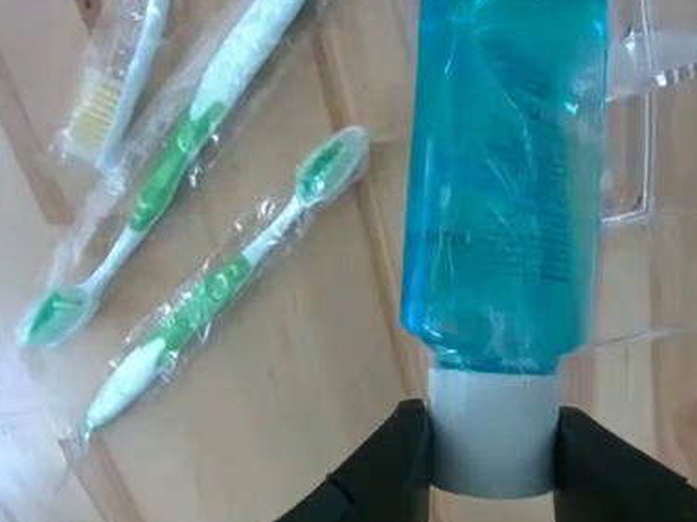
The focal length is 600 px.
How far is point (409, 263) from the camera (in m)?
0.097
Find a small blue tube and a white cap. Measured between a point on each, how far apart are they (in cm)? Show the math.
Small blue tube: at (512, 67), depth ≈ 9.1 cm
White cap: at (495, 410), depth ≈ 9.4 cm
Offset in the image plane ≈ 5.3 cm
Depth offset = 9.4 − 9.1 = 0.3 cm
Total distance = √(offset in the image plane² + depth offset²) = √(5.3² + 0.3²) = 5.3 cm
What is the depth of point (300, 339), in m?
0.237
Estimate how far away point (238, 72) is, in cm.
18.6
